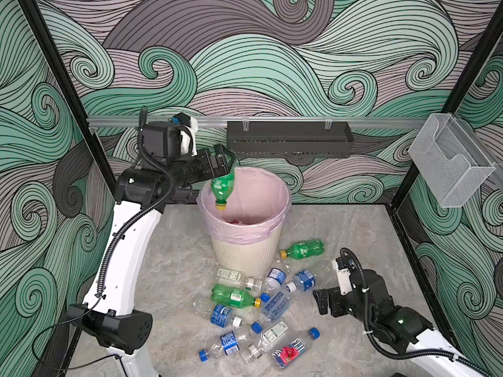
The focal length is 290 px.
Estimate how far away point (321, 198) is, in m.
1.250
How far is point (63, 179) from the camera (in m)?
0.885
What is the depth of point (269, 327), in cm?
84.2
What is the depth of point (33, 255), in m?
0.768
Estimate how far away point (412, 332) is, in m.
0.533
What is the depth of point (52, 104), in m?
0.834
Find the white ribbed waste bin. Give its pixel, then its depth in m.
(254, 258), 0.912 m
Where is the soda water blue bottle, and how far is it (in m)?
(276, 305), 0.881 m
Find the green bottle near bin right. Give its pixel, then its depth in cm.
(314, 248), 102.7 cm
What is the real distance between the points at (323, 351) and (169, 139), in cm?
72.4
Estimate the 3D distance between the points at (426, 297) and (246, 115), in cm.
86.5
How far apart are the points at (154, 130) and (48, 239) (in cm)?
56.9
